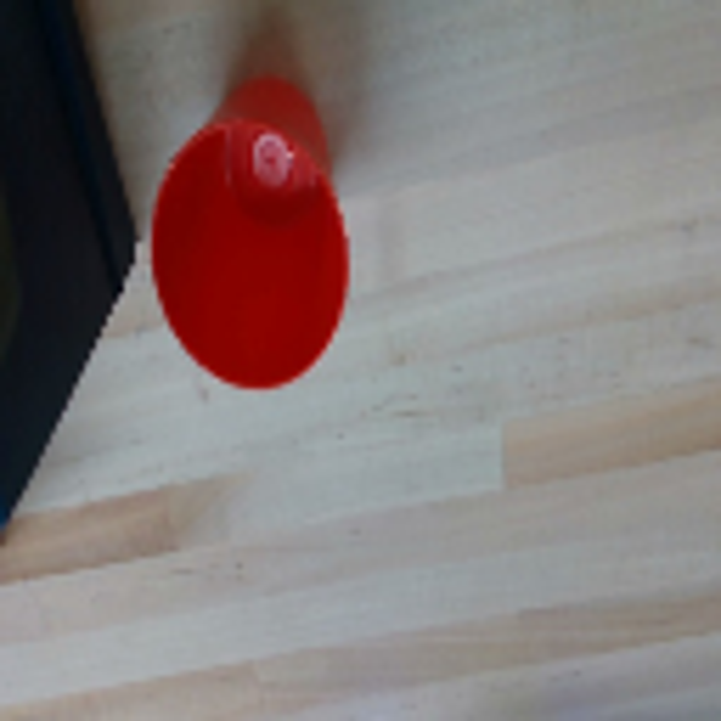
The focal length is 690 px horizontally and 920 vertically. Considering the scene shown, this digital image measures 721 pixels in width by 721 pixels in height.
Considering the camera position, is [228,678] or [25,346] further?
[228,678]

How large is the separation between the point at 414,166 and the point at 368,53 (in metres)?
0.044

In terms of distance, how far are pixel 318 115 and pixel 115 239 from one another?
0.322 ft

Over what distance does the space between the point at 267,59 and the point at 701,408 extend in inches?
10.37

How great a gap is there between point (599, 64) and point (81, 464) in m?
0.307

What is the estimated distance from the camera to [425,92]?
315mm

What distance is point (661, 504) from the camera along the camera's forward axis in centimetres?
40.2

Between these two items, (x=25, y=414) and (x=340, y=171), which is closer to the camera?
(x=25, y=414)

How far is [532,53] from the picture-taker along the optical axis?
1.017 feet

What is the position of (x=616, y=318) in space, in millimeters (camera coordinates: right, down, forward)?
(131, -15, 358)

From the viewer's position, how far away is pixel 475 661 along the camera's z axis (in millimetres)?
446

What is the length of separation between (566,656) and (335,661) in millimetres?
147

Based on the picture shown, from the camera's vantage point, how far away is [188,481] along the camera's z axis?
15.48 inches

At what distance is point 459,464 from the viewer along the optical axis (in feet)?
1.282

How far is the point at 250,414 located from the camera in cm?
37.7

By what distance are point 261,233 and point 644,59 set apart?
18.3 cm

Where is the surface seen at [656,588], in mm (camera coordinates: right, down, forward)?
(178, 104, 425)

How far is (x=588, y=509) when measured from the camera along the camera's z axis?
403 mm

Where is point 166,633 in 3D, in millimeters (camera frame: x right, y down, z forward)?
(-121, 128, 435)

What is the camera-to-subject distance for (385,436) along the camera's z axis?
384 mm

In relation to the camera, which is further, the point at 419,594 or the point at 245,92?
the point at 419,594
